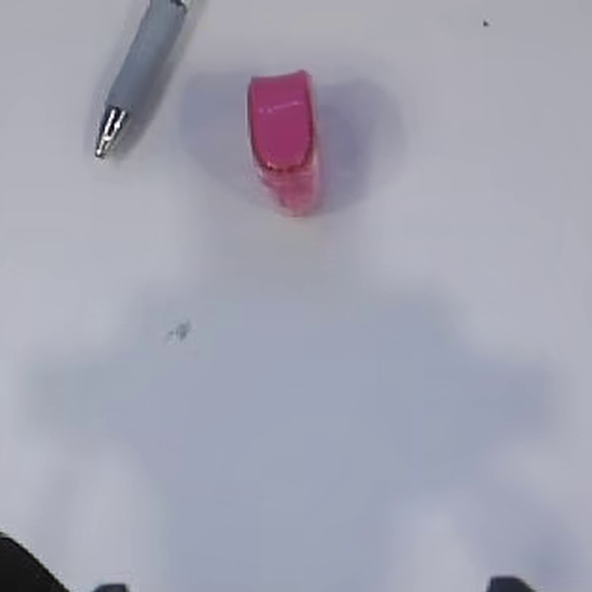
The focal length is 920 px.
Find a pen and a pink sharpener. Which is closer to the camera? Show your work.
Pen: at (150, 57), depth ≈ 29.9 cm
Pink sharpener: at (285, 139), depth ≈ 26.3 cm
Compare the depths: 26.3 < 29.9
Answer: pink sharpener
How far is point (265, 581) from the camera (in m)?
0.29
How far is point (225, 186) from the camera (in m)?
0.30
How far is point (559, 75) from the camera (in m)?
0.29
